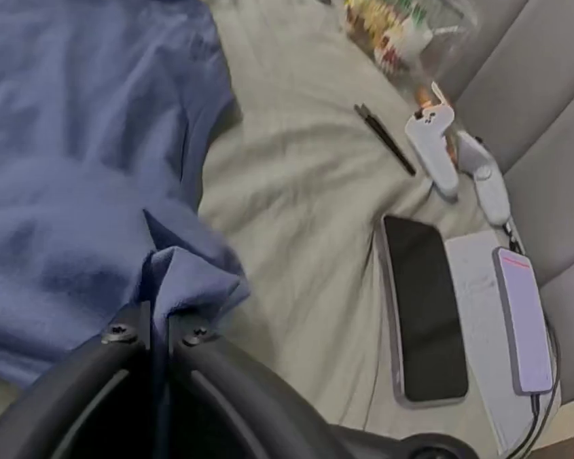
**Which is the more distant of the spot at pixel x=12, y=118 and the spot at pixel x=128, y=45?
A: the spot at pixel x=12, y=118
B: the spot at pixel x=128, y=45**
B

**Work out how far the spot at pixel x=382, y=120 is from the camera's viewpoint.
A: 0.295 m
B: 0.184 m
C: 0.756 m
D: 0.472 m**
D

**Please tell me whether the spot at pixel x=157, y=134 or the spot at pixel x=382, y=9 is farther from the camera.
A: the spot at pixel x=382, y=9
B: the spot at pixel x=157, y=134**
A

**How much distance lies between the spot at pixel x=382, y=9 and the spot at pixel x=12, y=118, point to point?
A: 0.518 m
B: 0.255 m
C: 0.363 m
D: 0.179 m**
A

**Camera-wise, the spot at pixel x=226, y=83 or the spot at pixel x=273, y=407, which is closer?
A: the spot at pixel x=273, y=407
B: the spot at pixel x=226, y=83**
A

